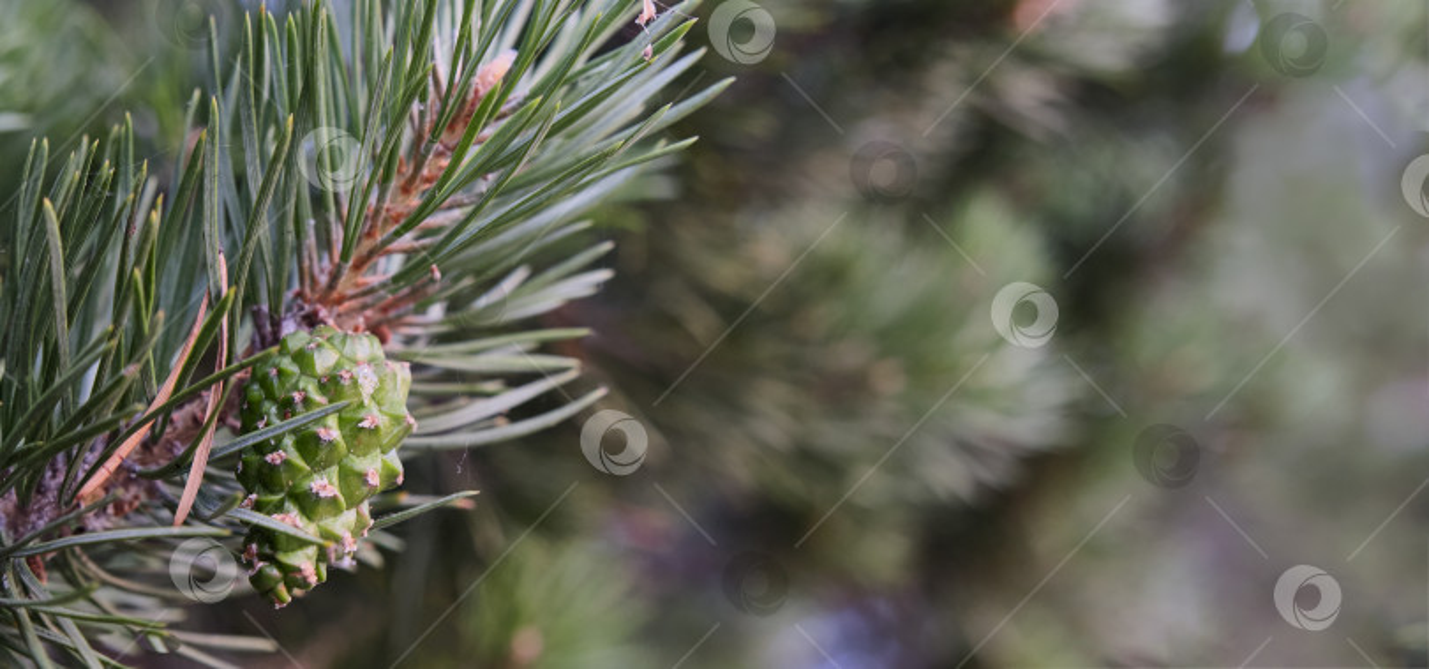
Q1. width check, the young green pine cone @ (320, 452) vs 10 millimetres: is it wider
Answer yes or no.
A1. yes

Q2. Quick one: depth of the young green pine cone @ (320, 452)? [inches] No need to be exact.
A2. 8 inches

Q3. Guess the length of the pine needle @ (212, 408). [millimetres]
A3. 37 millimetres

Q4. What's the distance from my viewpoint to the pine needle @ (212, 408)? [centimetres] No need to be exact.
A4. 19 centimetres

